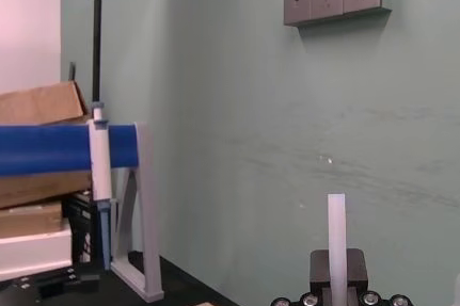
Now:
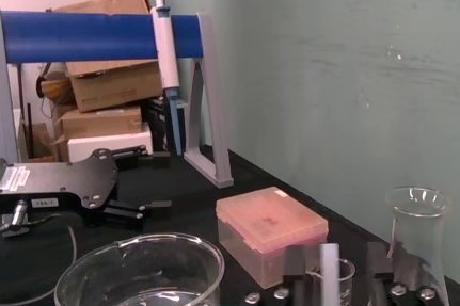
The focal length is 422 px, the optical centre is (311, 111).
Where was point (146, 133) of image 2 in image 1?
[66, 232]
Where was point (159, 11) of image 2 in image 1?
[97, 123]
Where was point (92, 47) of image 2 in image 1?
[22, 160]
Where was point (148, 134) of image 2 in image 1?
[68, 233]
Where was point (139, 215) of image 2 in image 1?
out of view
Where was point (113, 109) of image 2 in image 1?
[29, 205]
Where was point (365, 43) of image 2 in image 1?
[298, 146]
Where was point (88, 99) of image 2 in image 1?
[0, 195]
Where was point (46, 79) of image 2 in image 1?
out of view
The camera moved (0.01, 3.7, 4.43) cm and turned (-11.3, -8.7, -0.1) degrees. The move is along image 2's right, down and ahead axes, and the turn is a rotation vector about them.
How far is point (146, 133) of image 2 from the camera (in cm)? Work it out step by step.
Match in image 1: (66, 232)
Lens distortion: small
Without the rotation = (66, 232) rotated by (11.3, 8.7, 0.1) degrees = (152, 140)
Parallax in y = 140 − 133 = 7 px, too small to triangulate
Depth ≈ 175.9 cm
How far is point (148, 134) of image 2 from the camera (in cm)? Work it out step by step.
Match in image 1: (68, 233)
Lens distortion: small
Without the rotation = (68, 233) rotated by (11.3, 8.7, 0.1) degrees = (154, 141)
Parallax in y = 141 − 134 = 7 px, too small to triangulate
Depth ≈ 175.1 cm
